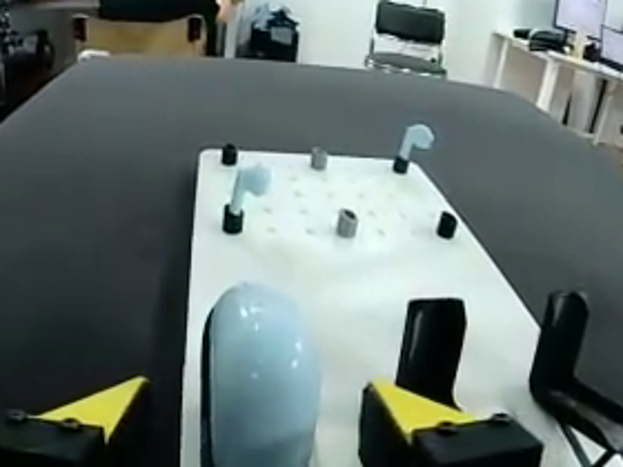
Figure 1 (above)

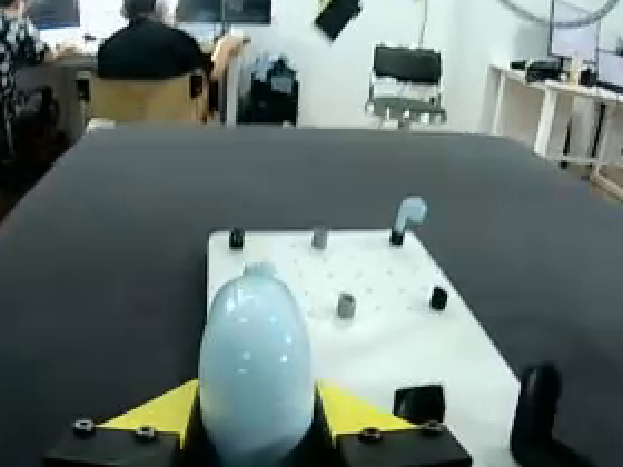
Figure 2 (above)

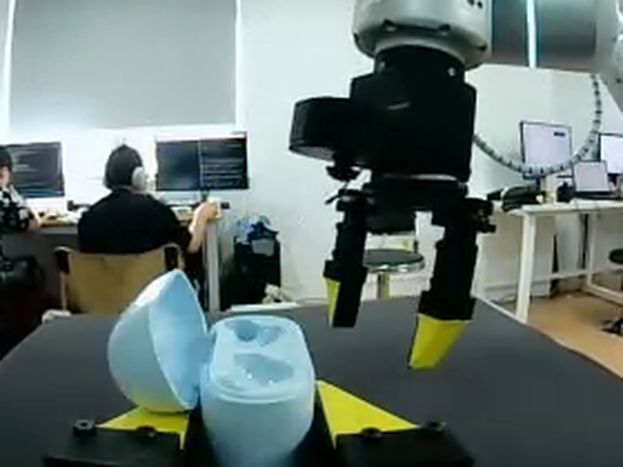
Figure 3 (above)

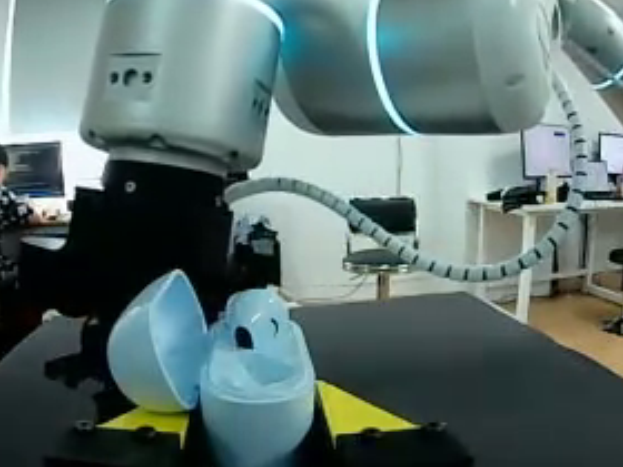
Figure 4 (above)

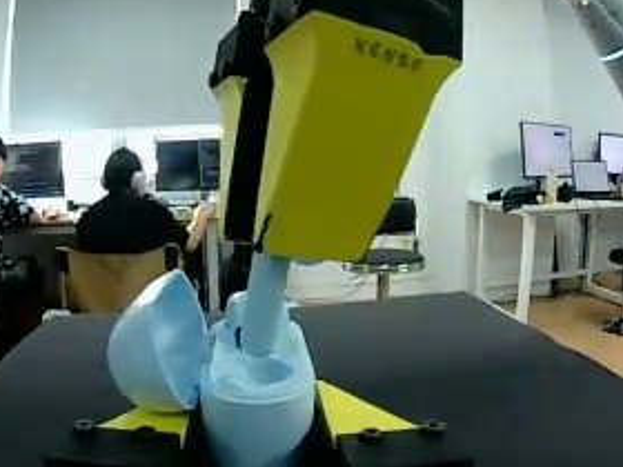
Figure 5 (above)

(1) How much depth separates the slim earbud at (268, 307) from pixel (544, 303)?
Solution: about 2748 mm
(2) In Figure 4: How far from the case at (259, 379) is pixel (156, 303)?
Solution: about 29 mm
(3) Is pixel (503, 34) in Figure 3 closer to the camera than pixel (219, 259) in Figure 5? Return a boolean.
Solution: true
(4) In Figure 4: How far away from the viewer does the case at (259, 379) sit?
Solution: about 97 mm
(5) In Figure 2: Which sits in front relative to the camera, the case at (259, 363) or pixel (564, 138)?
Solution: the case at (259, 363)
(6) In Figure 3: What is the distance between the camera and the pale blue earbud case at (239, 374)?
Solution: about 97 mm
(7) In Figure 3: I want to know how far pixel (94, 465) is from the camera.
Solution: about 68 mm
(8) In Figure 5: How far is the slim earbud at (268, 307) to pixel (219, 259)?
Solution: about 2344 mm
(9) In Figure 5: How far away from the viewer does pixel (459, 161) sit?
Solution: about 2845 mm
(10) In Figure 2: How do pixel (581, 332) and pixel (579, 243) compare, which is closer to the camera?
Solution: pixel (581, 332)
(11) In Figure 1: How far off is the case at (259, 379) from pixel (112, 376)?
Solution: about 94 mm
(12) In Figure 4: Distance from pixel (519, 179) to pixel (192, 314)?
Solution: about 3192 mm
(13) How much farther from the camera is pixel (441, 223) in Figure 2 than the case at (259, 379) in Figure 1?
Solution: 322 mm
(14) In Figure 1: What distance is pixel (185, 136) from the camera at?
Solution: about 359 mm
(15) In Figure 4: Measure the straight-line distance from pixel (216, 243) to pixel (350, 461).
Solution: about 166 mm
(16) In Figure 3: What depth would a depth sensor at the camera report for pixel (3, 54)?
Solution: about 2381 mm
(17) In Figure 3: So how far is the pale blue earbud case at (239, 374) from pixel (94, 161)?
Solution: about 2823 mm
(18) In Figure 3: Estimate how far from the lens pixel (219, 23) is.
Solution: about 2643 mm
